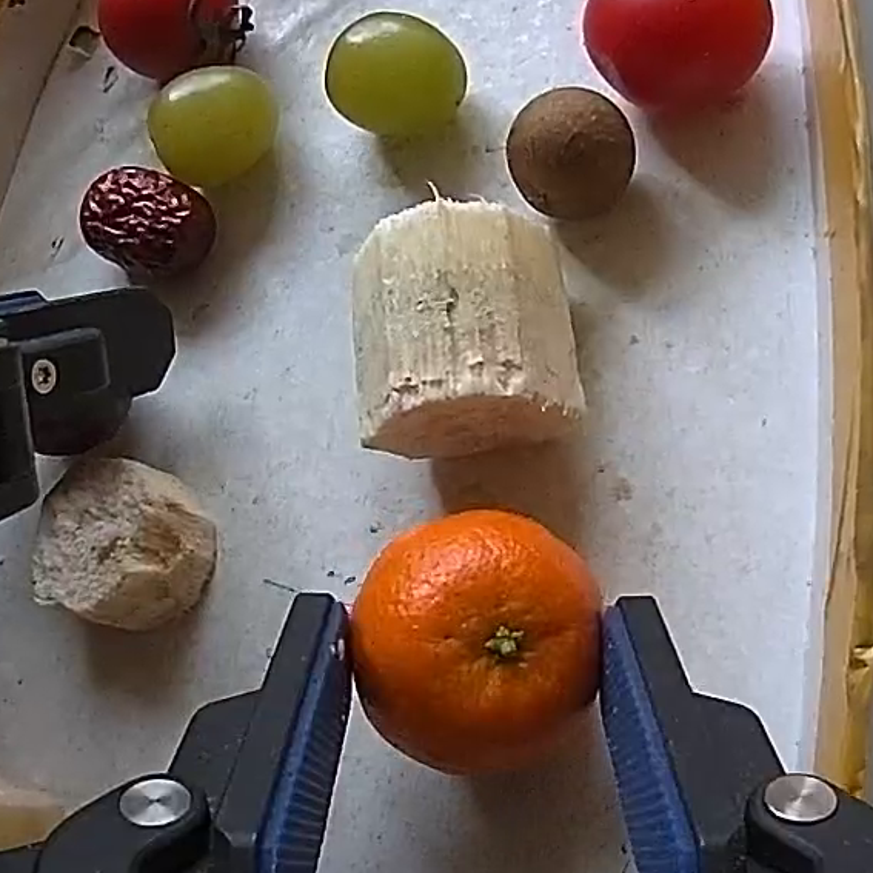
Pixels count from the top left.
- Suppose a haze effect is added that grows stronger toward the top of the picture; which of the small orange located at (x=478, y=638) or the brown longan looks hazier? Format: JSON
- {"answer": "the brown longan"}
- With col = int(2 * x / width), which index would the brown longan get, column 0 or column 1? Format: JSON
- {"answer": "column 1"}
